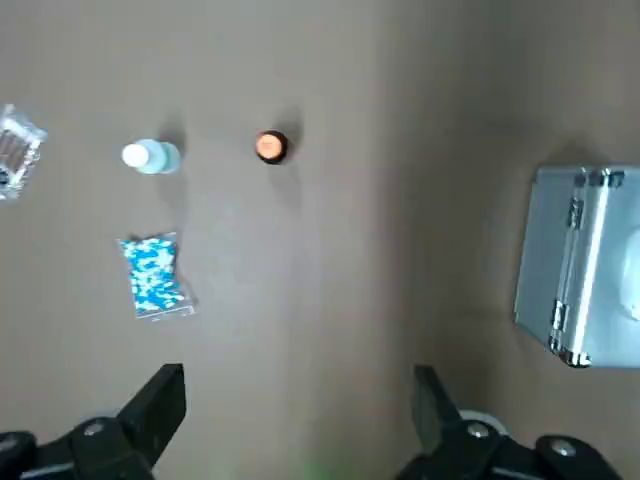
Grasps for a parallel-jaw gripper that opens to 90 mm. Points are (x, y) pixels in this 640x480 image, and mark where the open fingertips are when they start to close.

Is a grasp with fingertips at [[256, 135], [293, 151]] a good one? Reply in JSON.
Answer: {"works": true}

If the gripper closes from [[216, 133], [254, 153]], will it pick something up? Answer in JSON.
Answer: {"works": false, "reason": "finger_hits_object"}

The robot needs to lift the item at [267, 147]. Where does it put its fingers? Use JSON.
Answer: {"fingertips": [[264, 166], [283, 126]]}

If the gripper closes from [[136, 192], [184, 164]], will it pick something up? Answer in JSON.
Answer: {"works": false, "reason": "misses"}

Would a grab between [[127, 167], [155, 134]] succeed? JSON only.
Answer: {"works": true}

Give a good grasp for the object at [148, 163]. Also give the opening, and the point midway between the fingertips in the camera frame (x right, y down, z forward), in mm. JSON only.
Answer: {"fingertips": [[130, 174], [164, 140]], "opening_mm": 66, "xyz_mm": [-232, -117, 515]}

